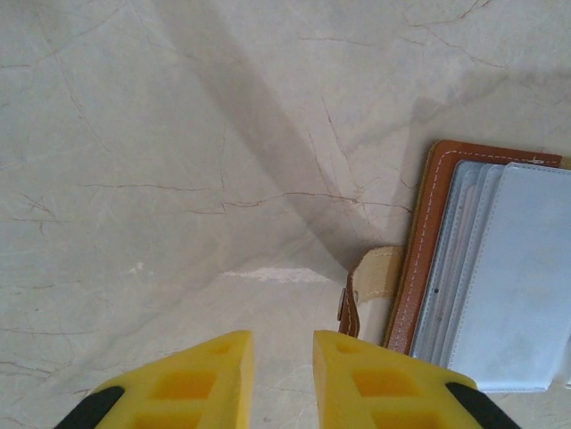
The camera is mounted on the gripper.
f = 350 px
measured distance the surface at (228, 98) to the surface at (288, 369) (cm) = 11
the surface at (103, 269) camera depth (cm) = 11
deeper of the surface at (368, 104) and the surface at (288, 369) = surface at (288, 369)
the surface at (226, 360)/the surface at (277, 223) farther from lens = surface at (277, 223)
